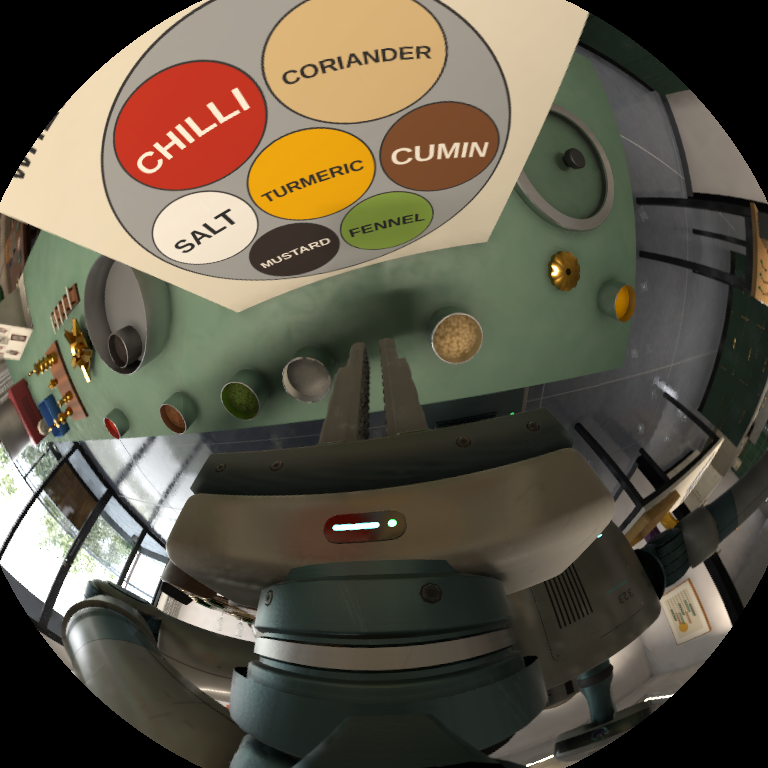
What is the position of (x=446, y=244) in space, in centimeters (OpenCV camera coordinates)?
(6.5, -14.6, 23.6)

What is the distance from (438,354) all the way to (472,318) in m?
0.06

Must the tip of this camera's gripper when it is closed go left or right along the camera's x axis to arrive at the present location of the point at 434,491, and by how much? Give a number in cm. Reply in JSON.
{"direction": "right", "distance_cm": 2.0}

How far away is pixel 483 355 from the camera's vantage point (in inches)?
12.21

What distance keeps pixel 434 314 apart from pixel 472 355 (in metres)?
0.06

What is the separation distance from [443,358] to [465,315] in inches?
2.11

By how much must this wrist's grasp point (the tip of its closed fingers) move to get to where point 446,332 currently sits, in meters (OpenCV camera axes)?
(0.075, -0.032, 0.062)

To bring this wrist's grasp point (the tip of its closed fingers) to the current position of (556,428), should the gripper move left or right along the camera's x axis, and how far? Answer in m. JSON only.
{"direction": "right", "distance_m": 0.062}

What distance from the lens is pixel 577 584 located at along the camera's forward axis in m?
0.23

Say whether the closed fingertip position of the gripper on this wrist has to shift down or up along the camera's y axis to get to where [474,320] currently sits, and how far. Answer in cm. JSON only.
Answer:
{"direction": "up", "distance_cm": 4.4}

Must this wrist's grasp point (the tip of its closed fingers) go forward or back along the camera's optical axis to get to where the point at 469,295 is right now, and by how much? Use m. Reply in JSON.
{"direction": "forward", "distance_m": 0.067}

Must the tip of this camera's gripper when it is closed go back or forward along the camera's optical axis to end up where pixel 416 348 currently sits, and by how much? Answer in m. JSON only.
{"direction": "forward", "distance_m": 0.097}

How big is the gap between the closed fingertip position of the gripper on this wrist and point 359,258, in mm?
105

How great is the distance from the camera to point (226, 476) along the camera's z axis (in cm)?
7.1

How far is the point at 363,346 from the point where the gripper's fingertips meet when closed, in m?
0.02

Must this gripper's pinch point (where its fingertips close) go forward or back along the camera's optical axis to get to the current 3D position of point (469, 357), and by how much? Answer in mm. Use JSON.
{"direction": "forward", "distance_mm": 66}

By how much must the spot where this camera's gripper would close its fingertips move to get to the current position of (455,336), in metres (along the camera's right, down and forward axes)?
(0.086, -0.028, 0.064)

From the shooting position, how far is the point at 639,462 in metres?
1.65

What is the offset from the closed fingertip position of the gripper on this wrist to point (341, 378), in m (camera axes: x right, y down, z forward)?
(-0.017, 0.021, -0.060)

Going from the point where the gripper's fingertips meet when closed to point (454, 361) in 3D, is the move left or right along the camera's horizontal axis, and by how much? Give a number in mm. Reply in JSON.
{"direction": "right", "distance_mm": 86}
